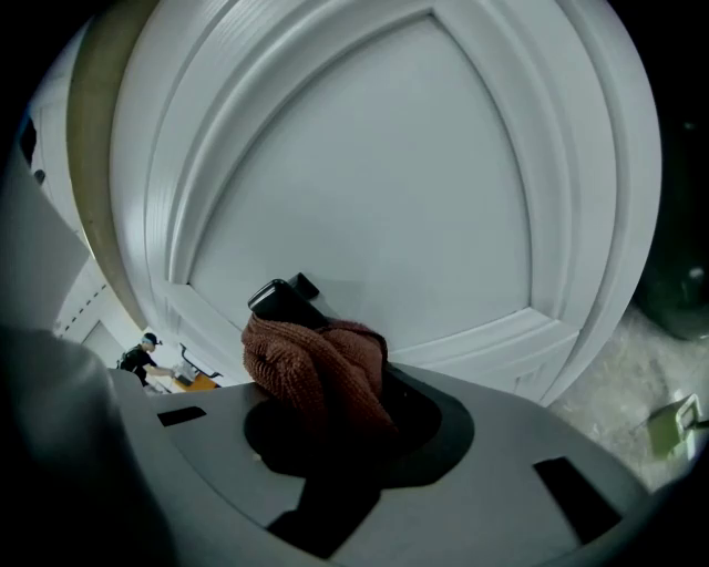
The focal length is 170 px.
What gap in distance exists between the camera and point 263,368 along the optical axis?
0.063 meters

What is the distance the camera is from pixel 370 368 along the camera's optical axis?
0.078 metres

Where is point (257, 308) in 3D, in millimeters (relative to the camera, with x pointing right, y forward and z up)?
(-53, 79, -13)

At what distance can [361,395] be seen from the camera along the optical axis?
0.218 ft

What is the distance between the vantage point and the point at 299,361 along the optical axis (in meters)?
0.064

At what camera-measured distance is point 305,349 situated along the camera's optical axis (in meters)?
0.069

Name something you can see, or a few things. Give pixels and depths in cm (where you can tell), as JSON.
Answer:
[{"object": "cloth", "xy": [315, 372], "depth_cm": 6.7}, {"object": "white framed door panel", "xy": [365, 199]}]

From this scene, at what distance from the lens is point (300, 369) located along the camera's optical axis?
0.063 m

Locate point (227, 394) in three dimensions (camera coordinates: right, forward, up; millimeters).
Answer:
(-55, 51, -47)

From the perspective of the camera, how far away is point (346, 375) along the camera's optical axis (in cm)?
6.9

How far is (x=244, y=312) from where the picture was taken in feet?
0.307
